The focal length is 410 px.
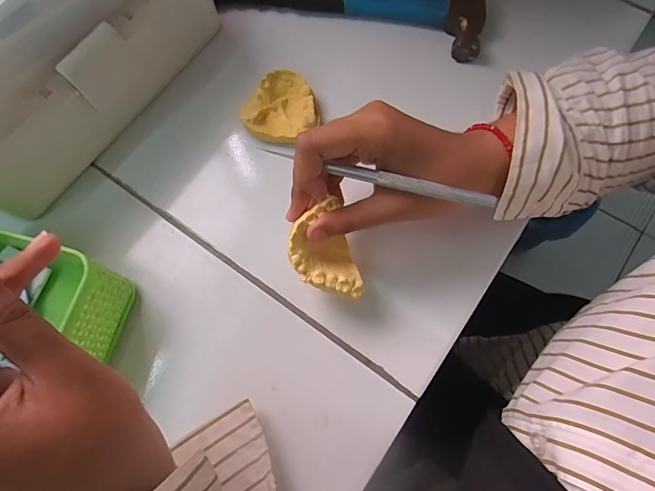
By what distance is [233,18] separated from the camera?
38.6 cm

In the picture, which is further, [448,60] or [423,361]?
[448,60]

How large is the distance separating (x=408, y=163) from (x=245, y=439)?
0.656ft

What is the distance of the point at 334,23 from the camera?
384 millimetres

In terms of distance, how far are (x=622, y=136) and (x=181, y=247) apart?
1.032 ft

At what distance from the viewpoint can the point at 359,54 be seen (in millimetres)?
399

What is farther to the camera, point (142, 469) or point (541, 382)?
point (541, 382)

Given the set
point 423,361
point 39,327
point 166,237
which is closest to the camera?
point 39,327

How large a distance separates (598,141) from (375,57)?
22.1 centimetres

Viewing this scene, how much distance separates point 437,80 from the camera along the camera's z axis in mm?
389

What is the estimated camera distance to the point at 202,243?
0.32m

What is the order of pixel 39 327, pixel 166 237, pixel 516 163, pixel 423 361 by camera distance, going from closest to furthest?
pixel 39 327
pixel 516 163
pixel 423 361
pixel 166 237

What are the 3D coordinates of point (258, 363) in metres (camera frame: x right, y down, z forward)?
(-0.049, 0.083, 0.286)

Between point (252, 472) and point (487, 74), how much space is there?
0.36 m

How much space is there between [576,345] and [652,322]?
44 millimetres

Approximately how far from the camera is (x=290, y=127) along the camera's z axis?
334 millimetres

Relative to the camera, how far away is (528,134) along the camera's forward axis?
0.24 metres

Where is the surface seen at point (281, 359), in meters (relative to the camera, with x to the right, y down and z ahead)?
(-0.033, 0.080, 0.287)

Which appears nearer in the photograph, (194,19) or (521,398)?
(521,398)

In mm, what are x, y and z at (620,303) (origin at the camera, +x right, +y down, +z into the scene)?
(174, 35, 243)

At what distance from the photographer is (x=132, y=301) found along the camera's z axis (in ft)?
0.97

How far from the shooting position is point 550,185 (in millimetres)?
247
